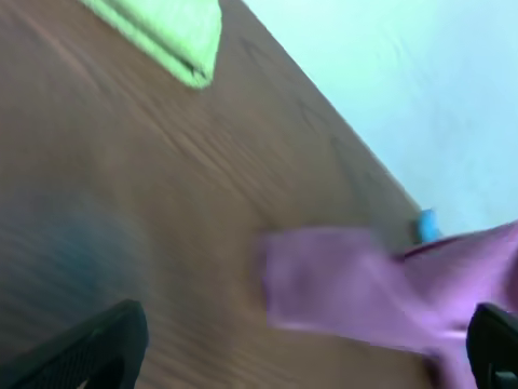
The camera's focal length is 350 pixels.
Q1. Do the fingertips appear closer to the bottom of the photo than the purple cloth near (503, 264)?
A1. yes

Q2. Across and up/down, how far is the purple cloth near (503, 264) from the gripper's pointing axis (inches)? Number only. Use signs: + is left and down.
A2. [-4.9, 2.4]

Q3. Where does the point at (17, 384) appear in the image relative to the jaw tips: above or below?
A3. below

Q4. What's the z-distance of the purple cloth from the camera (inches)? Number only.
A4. 8.5

